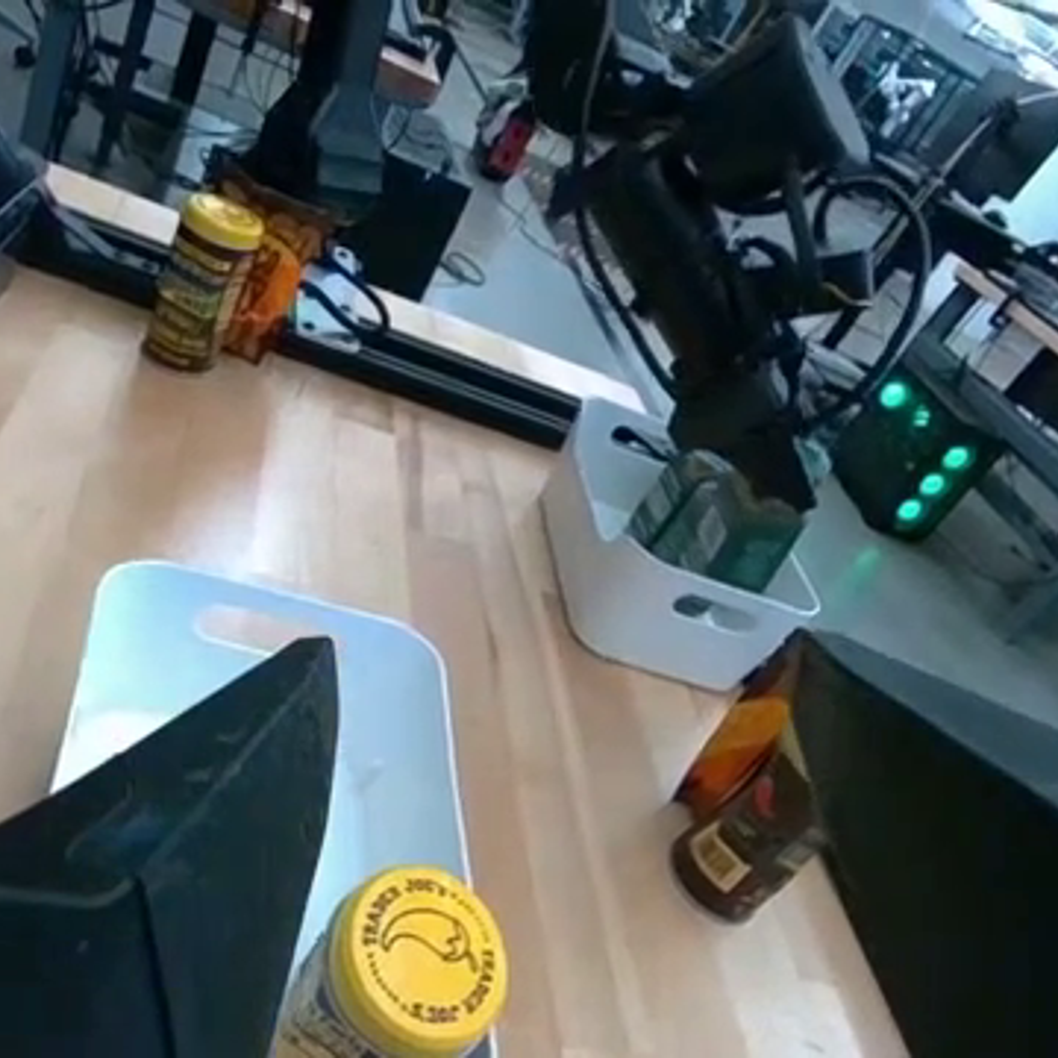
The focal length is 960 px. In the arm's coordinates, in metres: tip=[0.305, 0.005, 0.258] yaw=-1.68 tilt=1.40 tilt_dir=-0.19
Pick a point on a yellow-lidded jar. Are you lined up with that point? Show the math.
Yellow-lidded jar: pixel (401, 985)
Going straight down, the gripper lands: below the image
Offset right in the image ≈ 0.041 m
Offset up in the image ≈ 0.062 m
Image right, in the arm's axes = (cos(yaw), sin(yaw)) = (cos(-1.68), sin(-1.68)) = (-0.109, -0.994)
Image up, in the arm's axes = (-sin(yaw), cos(yaw)) = (0.994, -0.109)
Move = offset right * image right + offset up * image up = 0.041 * (-0.109, -0.994) + 0.062 * (0.994, -0.109) = (0.057, -0.048) m
Target = tip + move = (0.305, 0.005) + (0.057, -0.048) = (0.362, -0.043) m
Length of the move = sqrt(0.057^2 + (-0.048)^2) = 0.075 m
Lined up (within 0.02 m)? 0.075 >= 0.02, so no
